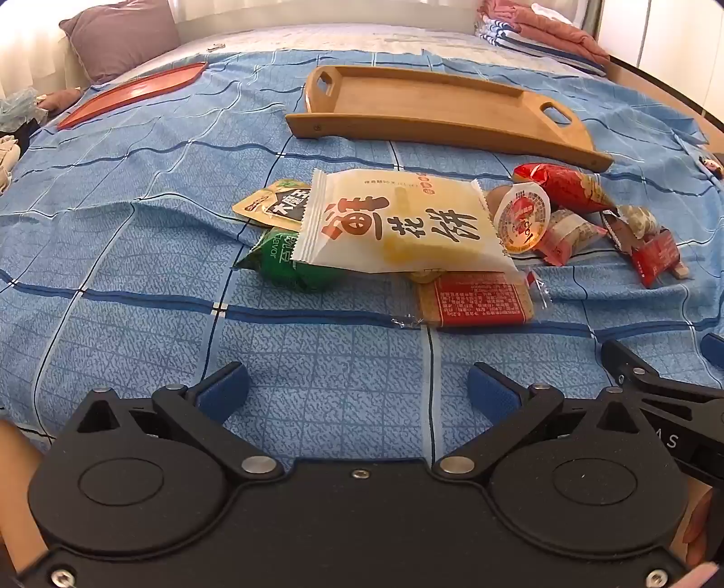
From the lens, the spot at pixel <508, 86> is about 45.4 centimeters away.
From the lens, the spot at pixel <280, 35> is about 97.6 centimeters away.
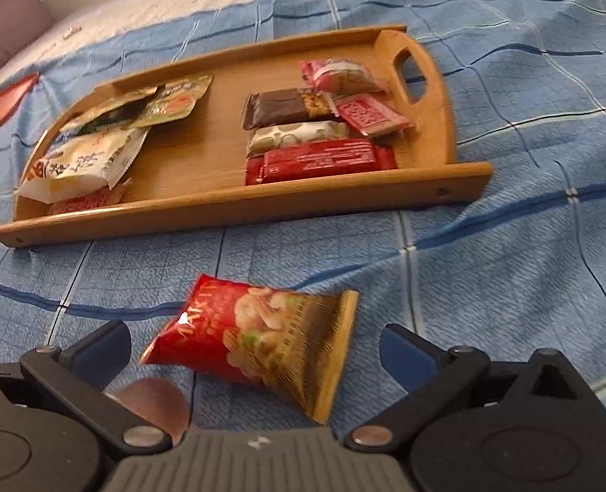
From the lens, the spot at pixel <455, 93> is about 28.3 centimeters away.
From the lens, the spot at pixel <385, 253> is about 20.5 centimeters away.
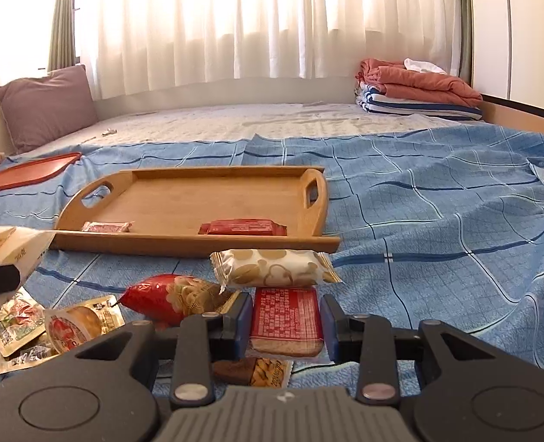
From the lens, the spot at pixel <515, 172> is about 51.6 centimeters away.
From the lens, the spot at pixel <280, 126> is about 101.6 centimeters away.
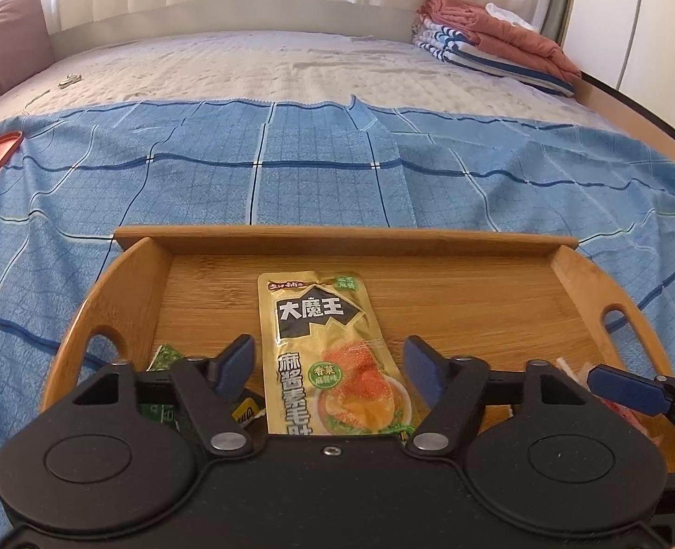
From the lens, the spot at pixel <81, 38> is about 82.5 centimeters away.
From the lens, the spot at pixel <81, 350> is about 12.3 centimeters away.
